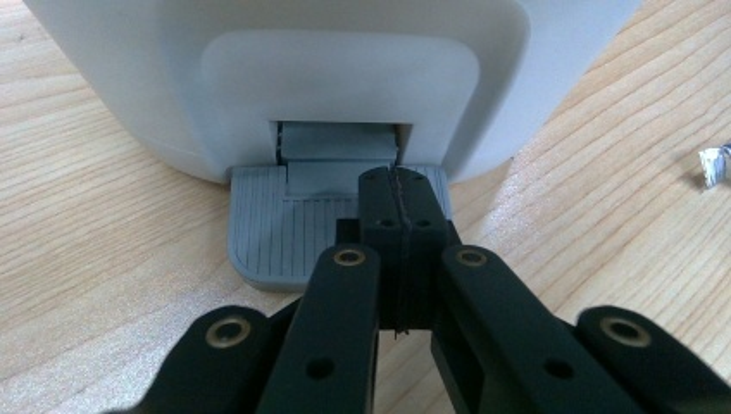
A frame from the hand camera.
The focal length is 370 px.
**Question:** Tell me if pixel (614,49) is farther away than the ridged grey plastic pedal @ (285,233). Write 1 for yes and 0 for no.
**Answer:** 1

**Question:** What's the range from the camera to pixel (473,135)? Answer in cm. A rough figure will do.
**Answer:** The range from the camera to pixel (473,135) is 11 cm.

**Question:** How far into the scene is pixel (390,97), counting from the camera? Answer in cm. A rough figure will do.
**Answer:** The distance from the camera to pixel (390,97) is 10 cm.

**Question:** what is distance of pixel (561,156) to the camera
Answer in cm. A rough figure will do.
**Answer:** Looking through the camera, pixel (561,156) is about 15 cm away.

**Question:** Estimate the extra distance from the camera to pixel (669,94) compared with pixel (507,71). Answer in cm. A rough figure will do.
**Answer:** The depth of pixel (669,94) exceeds that of pixel (507,71) by 9 cm.

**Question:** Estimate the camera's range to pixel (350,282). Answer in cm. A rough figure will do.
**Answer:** By my estimate, pixel (350,282) is 7 cm from the camera.

